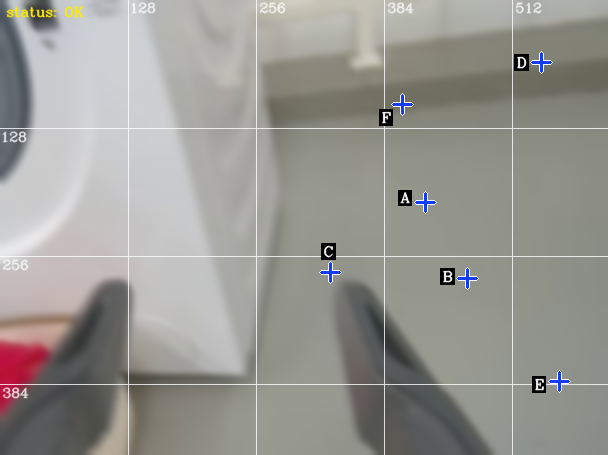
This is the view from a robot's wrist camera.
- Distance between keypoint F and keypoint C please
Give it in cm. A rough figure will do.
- about 63 centimeters
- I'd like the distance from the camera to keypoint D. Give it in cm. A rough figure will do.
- about 130 centimeters
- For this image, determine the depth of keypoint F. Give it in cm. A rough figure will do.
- about 135 centimeters
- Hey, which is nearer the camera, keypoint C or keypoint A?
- keypoint C
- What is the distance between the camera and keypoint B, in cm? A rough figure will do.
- about 84 centimeters
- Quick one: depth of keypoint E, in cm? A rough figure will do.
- about 67 centimeters
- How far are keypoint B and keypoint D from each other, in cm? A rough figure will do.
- about 71 centimeters
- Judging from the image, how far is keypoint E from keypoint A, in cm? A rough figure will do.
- about 43 centimeters
